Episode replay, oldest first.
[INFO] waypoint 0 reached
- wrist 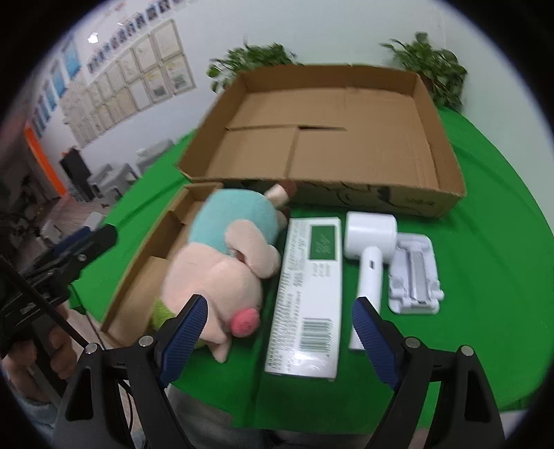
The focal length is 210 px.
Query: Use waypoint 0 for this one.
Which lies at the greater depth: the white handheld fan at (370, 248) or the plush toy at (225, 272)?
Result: the white handheld fan
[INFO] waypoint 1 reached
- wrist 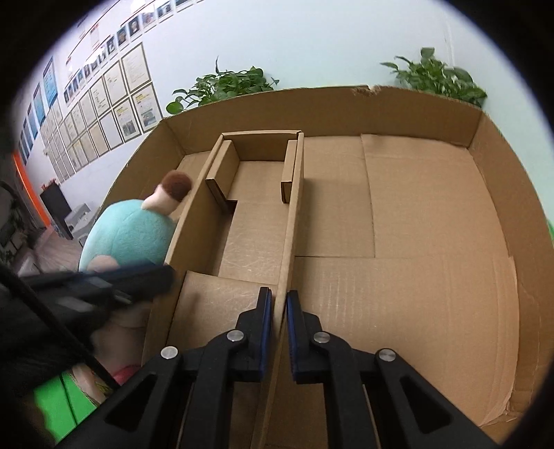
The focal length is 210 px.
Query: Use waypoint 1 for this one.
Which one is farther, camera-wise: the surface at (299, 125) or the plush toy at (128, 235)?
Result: the surface at (299, 125)
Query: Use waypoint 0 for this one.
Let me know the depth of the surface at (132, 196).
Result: 50 cm
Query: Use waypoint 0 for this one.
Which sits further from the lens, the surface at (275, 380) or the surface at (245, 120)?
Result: the surface at (245, 120)
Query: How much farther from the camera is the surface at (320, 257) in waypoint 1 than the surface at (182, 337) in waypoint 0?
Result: 10 cm
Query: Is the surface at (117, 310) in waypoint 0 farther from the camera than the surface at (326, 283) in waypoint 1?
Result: yes
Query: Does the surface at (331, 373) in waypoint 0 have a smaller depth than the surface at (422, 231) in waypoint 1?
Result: yes
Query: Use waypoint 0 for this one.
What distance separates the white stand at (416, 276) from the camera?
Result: 19 cm
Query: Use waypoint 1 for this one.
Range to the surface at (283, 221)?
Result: 18 cm
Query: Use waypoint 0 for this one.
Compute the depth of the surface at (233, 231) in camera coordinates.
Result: 19 cm
